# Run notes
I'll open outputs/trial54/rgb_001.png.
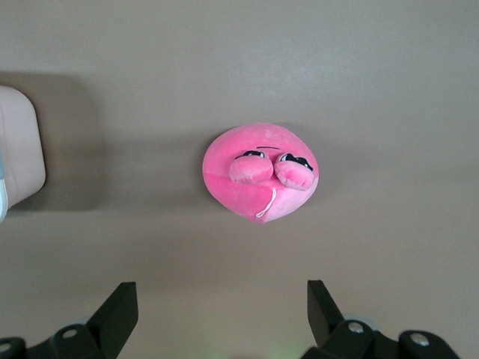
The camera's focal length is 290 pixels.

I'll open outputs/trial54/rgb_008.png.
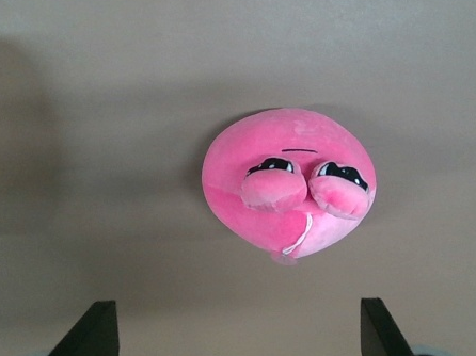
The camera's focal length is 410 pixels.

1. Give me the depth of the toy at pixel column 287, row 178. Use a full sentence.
In camera coordinates, the toy at pixel column 287, row 178 has a depth of 32.8 centimetres.
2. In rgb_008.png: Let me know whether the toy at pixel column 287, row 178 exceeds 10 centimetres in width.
yes
